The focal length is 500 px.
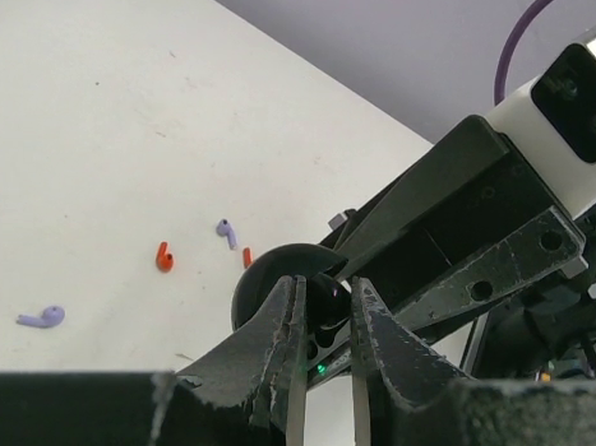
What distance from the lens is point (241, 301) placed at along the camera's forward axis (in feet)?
0.529

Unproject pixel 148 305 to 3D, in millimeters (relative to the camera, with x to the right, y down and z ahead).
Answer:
(-130, 72, 446)

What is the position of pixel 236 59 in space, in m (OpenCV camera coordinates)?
(-0.084, -0.228, 0.705)

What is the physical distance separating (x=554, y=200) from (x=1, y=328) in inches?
15.68

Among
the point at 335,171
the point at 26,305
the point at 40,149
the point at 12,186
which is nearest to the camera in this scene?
the point at 26,305

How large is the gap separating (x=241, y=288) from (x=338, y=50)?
67.6 cm

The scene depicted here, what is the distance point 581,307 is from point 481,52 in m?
0.399

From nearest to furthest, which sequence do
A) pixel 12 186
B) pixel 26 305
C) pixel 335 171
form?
1. pixel 26 305
2. pixel 12 186
3. pixel 335 171

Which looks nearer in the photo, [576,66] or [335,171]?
[576,66]

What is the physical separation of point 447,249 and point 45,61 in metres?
0.541

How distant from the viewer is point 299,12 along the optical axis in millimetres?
764

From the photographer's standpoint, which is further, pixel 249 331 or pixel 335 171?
pixel 335 171

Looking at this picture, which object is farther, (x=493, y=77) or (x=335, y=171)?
(x=493, y=77)

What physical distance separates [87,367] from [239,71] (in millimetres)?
441

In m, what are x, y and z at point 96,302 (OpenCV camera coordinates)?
(-0.170, 0.068, 0.433)

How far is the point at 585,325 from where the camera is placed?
0.426 m

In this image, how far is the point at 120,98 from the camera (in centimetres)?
58.6

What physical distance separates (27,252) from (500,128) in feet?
1.303

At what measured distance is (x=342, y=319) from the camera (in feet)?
0.519

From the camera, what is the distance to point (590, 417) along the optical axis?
0.101 ft

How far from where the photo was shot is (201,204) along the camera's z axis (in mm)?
531

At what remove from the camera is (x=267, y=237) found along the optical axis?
21.04 inches

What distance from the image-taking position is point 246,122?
2.076ft
